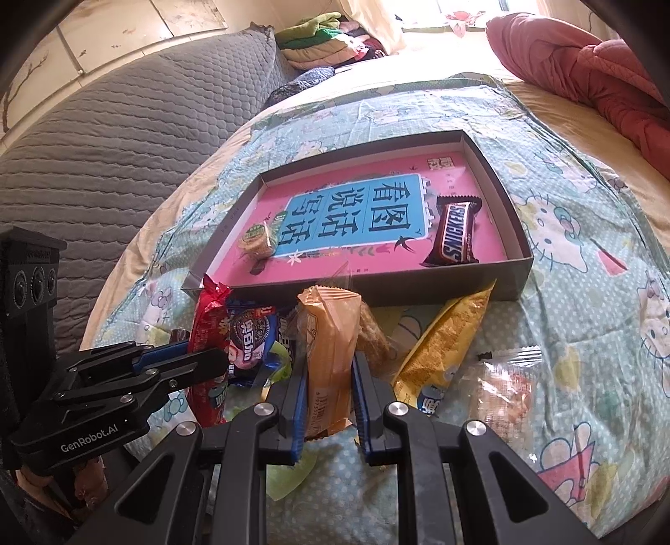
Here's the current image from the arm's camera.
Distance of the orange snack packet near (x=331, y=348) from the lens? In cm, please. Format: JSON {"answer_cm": 10.0}
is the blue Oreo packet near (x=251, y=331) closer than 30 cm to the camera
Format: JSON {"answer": true}
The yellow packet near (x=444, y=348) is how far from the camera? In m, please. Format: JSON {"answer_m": 0.124}
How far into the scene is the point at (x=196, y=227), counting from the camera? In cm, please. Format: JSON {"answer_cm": 37.1}
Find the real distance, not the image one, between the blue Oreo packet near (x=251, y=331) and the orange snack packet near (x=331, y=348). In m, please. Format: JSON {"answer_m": 0.102}
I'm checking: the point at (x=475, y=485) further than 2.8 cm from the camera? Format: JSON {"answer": true}
